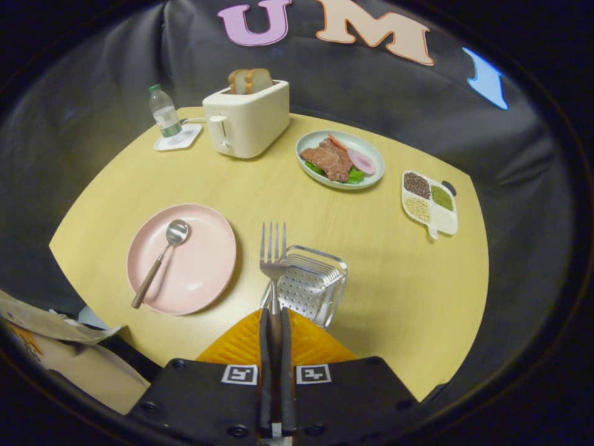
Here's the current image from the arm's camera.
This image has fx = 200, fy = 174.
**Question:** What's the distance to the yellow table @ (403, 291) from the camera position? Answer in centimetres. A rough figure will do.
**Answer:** Depth: 31 cm.

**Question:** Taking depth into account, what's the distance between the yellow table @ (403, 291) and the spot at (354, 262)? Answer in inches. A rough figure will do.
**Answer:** About 5 in, straight-line.

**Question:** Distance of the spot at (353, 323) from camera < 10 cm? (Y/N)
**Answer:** N.

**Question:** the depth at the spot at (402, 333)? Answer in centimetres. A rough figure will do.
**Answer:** About 27 cm from the camera.

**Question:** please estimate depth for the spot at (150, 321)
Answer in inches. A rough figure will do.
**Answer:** The spot at (150, 321) sits about 9 in away.

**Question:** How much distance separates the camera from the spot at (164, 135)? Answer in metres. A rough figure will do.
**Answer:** About 0.44 m from the camera.

